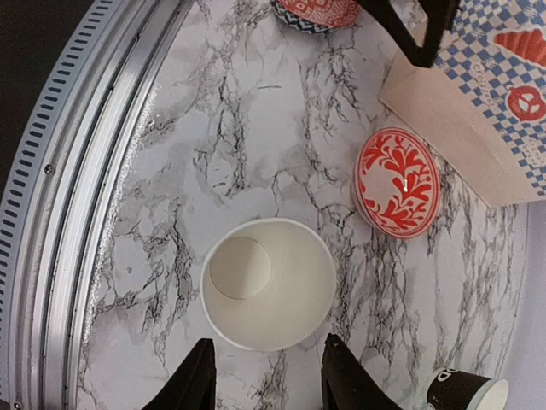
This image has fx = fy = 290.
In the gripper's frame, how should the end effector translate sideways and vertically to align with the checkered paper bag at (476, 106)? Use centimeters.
24.4 cm to the right, then 7.1 cm up.
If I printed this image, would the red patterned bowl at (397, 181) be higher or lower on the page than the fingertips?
Higher.
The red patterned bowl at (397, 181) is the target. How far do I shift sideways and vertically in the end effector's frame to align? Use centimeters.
15.5 cm to the right, then 3.1 cm down.
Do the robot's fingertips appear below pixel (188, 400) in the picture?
No.
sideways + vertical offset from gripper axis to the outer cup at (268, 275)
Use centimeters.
0.2 cm to the right, then 9.5 cm down.
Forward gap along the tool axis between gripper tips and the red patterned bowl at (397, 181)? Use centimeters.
23.9 cm.
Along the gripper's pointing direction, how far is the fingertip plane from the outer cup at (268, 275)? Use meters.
0.156 m.
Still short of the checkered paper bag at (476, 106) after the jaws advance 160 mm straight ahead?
Yes.
